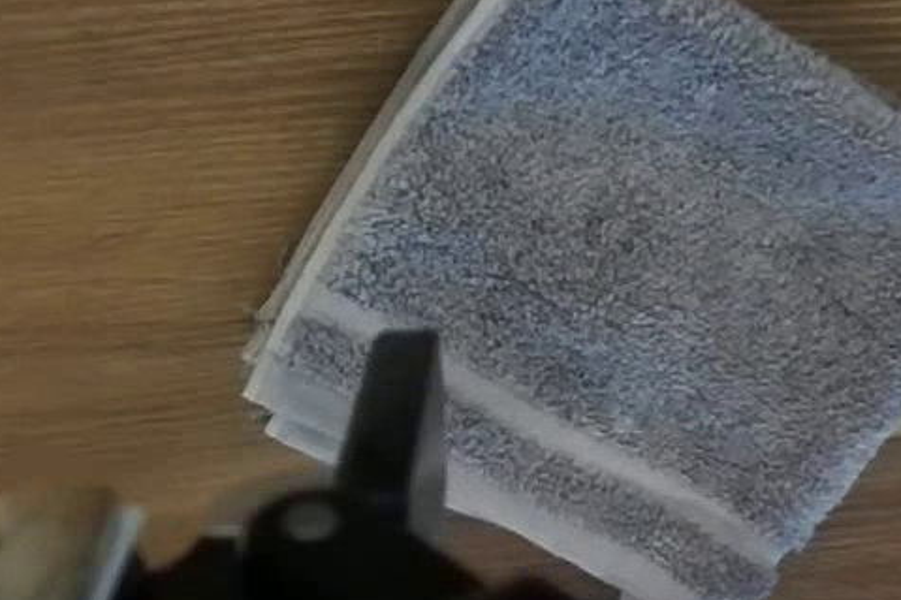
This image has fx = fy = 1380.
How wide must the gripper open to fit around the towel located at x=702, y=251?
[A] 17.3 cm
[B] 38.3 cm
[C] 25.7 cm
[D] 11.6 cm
A
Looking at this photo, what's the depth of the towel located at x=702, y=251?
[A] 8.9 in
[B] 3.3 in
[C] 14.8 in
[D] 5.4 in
C
